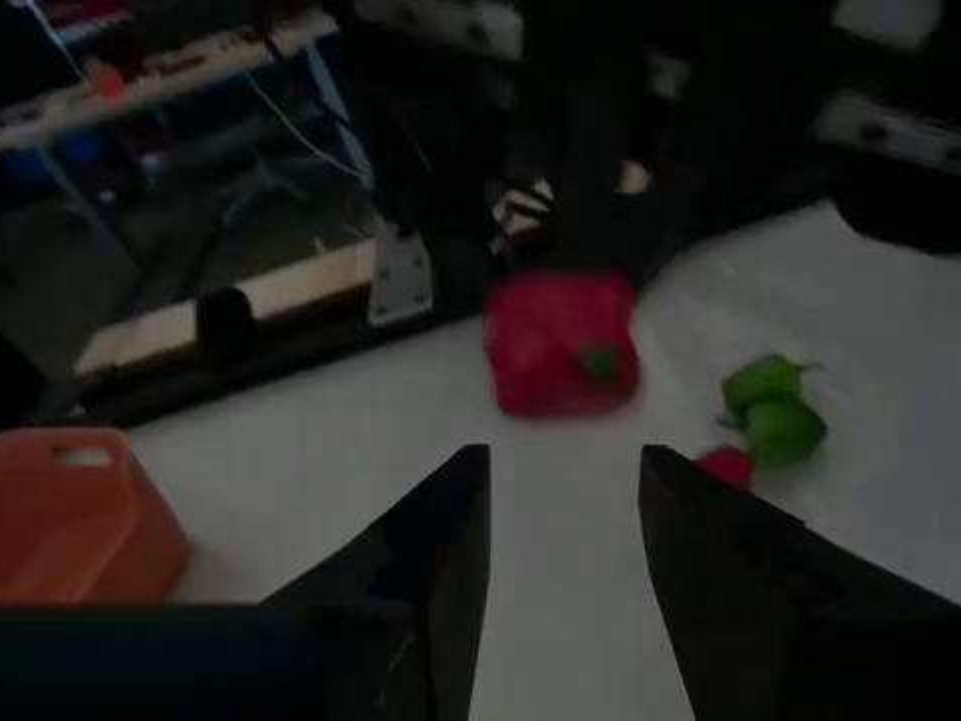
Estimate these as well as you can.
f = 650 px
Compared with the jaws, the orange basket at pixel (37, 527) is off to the left.
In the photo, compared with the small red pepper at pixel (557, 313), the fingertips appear lower.
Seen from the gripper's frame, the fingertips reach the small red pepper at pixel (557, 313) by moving 4 mm to the left, 28 mm up and 5 mm forward.
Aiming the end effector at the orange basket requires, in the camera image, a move down.
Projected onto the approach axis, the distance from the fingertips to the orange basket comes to 249 mm.
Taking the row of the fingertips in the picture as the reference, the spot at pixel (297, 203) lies above it.
